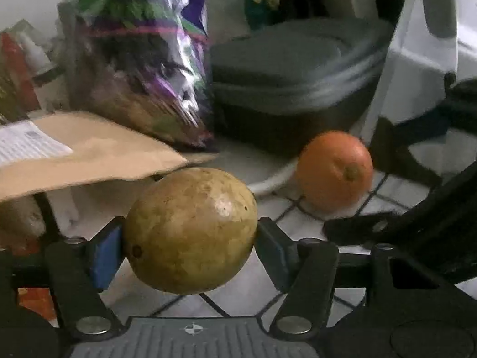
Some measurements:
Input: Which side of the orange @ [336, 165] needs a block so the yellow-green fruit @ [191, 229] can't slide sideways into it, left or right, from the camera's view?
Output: left
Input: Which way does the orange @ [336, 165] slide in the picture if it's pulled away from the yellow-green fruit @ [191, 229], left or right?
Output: right
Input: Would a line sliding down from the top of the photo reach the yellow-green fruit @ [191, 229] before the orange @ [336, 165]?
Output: no
